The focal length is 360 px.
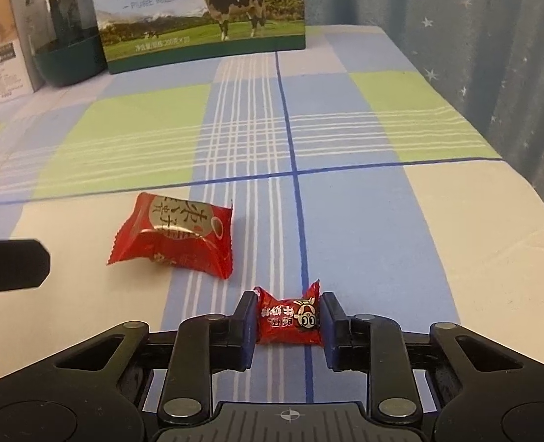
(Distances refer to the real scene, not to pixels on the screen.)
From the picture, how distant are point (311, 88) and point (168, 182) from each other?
179mm

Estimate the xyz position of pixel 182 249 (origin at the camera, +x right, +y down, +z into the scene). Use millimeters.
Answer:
(-47, 15, 187)

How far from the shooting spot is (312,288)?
167mm

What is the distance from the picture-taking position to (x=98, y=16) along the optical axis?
1.289 ft

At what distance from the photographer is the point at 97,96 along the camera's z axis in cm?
39.5

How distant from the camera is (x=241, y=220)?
0.734 feet

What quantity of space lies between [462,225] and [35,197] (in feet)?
1.054

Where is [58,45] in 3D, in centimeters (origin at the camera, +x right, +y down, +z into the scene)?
(-30.5, -24.4, 41.1)

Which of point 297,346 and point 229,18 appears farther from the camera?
point 229,18

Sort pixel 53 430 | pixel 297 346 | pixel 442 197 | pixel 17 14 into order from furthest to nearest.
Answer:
pixel 17 14 → pixel 442 197 → pixel 297 346 → pixel 53 430

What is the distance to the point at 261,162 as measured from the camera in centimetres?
26.4

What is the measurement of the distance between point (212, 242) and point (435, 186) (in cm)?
15.2

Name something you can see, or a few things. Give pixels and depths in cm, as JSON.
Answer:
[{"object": "small red wrapped candy", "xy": [288, 317], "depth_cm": 13.7}, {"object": "larger red snack packet", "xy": [175, 234], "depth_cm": 18.3}, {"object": "checked tablecloth", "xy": [173, 130], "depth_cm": 31.0}]

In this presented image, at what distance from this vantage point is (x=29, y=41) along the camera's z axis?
39.7cm

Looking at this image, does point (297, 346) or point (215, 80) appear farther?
point (215, 80)

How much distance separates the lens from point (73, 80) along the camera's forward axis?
0.440m

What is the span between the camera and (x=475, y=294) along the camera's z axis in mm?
170

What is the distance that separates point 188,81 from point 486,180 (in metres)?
0.323
